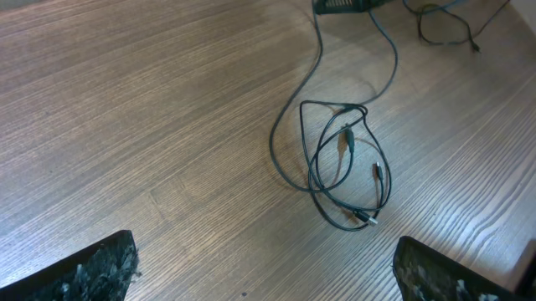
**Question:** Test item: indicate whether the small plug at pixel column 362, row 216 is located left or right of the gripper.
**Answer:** right

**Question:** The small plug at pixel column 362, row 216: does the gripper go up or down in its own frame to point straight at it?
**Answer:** down

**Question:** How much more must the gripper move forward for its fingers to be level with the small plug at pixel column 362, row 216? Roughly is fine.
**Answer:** 24 cm

